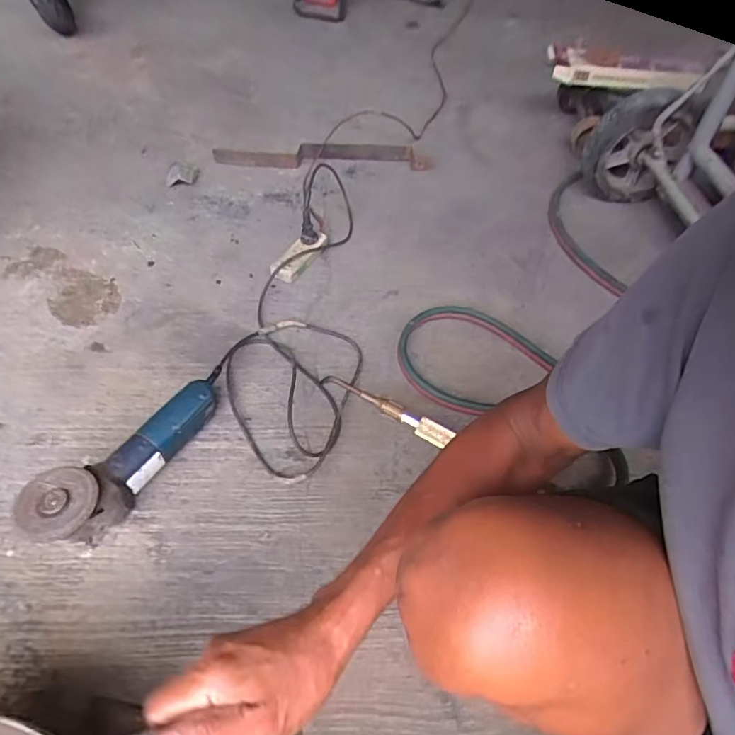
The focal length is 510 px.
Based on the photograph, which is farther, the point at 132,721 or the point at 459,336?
the point at 459,336

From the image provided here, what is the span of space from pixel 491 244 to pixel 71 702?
99.9cm

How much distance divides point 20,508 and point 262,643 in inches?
16.60

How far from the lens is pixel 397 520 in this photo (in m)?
0.41

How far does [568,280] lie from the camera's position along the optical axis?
1.02 meters

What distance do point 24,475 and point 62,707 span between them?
32.2 centimetres

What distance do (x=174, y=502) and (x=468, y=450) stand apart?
47.4cm

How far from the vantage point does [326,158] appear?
1236 millimetres

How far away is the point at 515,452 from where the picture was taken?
42.1cm

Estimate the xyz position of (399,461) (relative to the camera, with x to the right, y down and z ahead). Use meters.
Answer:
(0.047, 0.140, 0.768)

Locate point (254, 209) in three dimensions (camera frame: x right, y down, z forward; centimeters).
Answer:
(-25.1, -35.2, 113.6)

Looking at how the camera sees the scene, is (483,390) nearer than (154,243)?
Yes

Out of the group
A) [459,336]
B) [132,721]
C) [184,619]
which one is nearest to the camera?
[132,721]

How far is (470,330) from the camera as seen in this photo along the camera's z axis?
2.995ft

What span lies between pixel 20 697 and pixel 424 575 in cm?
57.2

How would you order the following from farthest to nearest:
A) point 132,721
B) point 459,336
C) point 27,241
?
point 27,241 > point 459,336 > point 132,721

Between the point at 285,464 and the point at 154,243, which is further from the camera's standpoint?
the point at 154,243

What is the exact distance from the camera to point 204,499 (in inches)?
28.28

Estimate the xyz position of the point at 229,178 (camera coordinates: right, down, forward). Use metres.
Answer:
(-0.325, -0.448, 1.207)

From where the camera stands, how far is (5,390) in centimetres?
83.1

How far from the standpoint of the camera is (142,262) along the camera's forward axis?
3.370 feet

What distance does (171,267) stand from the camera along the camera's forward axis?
100.9 cm

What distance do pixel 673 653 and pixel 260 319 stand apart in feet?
2.48
